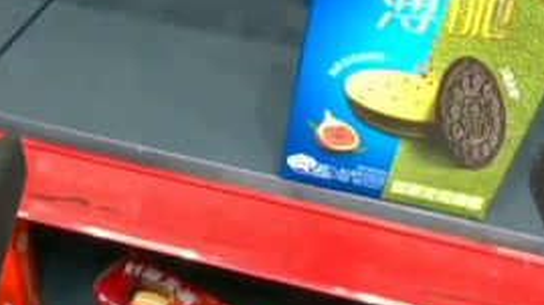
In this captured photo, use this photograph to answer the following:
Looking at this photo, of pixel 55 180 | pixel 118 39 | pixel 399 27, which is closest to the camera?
pixel 399 27

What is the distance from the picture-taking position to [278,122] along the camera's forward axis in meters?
0.322

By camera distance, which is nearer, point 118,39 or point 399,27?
point 399,27

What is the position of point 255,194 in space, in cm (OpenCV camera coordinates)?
(-0.7, 1.9, 28.3)

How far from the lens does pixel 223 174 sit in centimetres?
29.3

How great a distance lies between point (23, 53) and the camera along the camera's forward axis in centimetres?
35.1

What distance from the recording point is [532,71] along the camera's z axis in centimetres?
23.7

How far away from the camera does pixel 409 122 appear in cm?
25.5

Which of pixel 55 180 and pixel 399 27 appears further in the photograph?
pixel 55 180

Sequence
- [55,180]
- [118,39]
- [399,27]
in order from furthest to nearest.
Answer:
[118,39] → [55,180] → [399,27]

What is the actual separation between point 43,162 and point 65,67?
0.070m

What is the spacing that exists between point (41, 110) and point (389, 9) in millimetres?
174

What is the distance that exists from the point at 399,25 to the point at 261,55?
0.146 meters

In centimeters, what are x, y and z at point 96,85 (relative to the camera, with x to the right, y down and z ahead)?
(-9.0, -3.4, 33.3)

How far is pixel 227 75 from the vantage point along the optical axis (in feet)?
1.149

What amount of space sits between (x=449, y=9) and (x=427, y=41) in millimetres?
13

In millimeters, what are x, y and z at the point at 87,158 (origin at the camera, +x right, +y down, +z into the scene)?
(-83, 3, 292)

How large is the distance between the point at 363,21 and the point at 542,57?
2.48 inches

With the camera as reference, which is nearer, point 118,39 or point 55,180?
point 55,180

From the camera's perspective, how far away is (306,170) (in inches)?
11.02

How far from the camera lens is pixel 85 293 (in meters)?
0.684

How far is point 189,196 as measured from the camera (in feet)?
0.938
